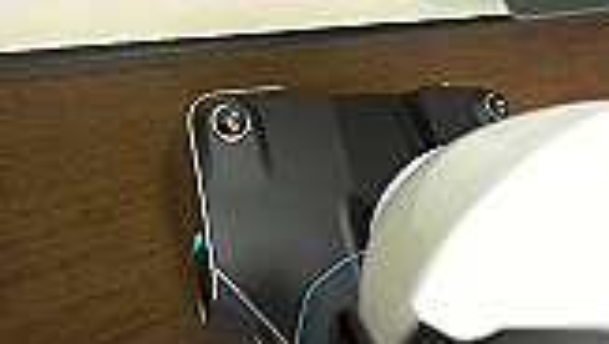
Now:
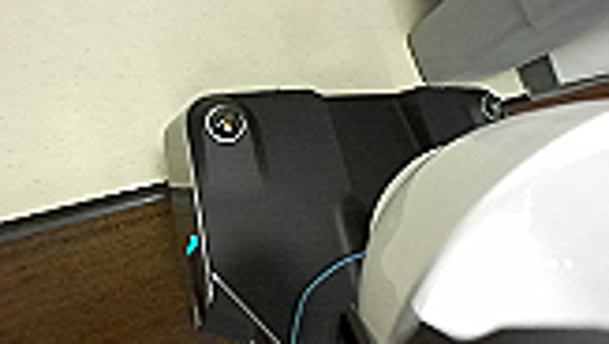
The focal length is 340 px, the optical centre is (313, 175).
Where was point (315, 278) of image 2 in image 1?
[319, 276]
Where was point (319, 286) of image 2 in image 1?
[322, 283]
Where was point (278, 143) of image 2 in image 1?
[282, 141]
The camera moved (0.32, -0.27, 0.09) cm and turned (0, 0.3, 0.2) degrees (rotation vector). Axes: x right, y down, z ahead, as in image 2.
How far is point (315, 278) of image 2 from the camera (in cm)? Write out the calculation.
Same point in image 1: (319, 276)
Lens distortion: small
Corrected for the turn = (319, 276) rotated by (0, -0.3, -0.2) degrees = (318, 276)
Parallax in x = 318 − 315 = 3 px, too small to triangulate
Depth ≈ 44.7 cm
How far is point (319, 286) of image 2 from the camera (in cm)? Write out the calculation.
Same point in image 1: (322, 283)
Lens distortion: small
Corrected for the turn = (322, 283) rotated by (0, -0.3, -0.2) degrees = (321, 283)
Parallax in y = 283 − 286 = -3 px, too small to triangulate
Depth ≈ 44.6 cm
